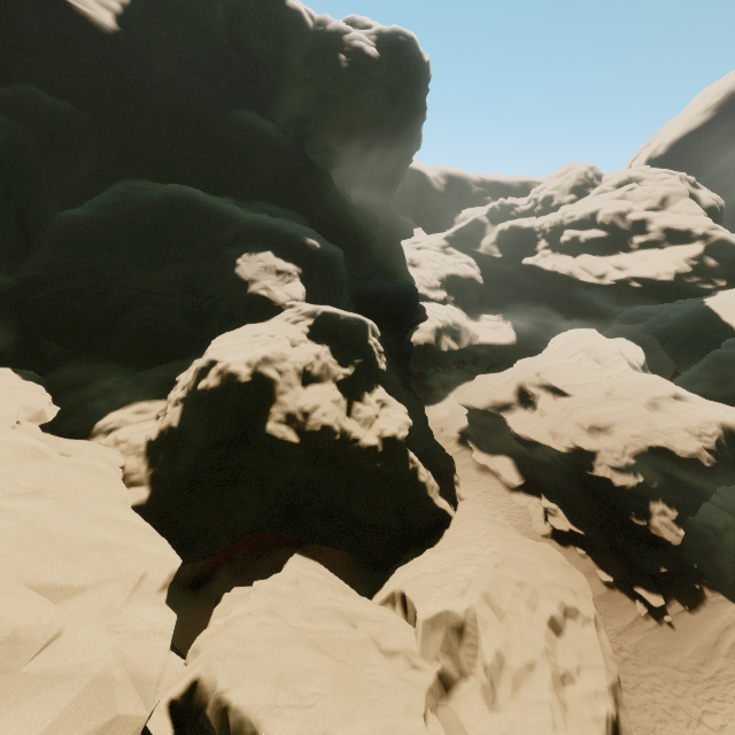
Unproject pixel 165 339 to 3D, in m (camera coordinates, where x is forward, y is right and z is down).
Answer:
(17.55, -9.62, -1.34)

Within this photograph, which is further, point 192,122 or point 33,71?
point 192,122

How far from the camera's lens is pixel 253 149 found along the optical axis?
28250 mm

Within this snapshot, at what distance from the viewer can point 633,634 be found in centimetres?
1545

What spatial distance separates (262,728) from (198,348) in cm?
1509

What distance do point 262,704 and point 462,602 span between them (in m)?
5.74

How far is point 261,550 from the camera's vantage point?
2036cm

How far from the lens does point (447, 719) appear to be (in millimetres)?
8188

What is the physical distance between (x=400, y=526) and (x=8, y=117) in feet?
90.3

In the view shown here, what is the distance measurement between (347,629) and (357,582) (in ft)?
27.9

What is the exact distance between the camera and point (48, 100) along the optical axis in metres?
20.1

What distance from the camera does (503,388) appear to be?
88.7ft

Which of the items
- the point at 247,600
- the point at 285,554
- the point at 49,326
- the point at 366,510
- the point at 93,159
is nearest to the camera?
the point at 247,600

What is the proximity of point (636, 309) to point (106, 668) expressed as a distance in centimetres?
5881

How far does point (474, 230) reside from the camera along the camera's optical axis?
191 feet

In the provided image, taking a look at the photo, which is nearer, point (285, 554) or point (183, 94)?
point (285, 554)

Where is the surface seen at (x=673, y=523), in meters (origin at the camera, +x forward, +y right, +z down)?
(18.28, 15.22, 7.74)

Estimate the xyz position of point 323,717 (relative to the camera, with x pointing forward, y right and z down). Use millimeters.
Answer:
(6617, -796, 6297)

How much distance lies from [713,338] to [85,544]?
69309mm

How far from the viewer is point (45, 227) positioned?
18891 millimetres

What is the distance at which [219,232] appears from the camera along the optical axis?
846 inches

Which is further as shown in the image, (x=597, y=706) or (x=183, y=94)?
(x=183, y=94)

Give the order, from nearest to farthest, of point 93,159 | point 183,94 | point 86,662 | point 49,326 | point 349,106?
point 86,662
point 49,326
point 93,159
point 183,94
point 349,106
